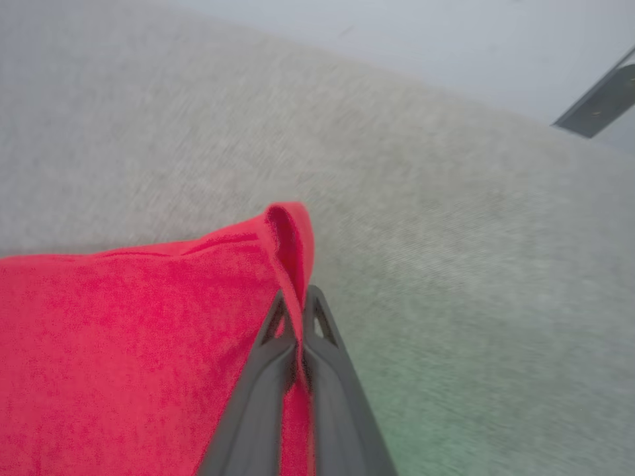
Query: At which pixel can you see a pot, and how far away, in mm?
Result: There isn't a pot in this view.
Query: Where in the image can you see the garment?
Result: (70, 343)
